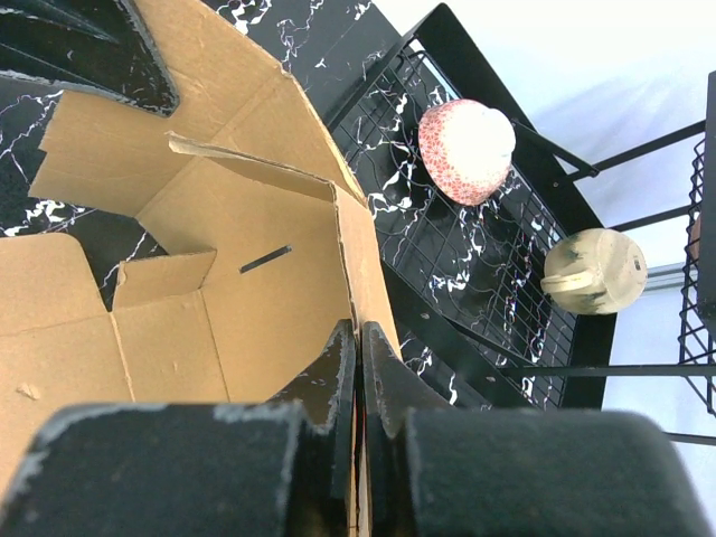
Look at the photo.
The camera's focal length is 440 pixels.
Looking at the pink patterned bowl at <465, 139>, how wide is it in cm? Answer: Close to 9.6 centimeters.
ok so the paper box at <219, 319> and the pink patterned bowl at <465, 139>, which one is further away from the camera in this shot Answer: Farther: the pink patterned bowl
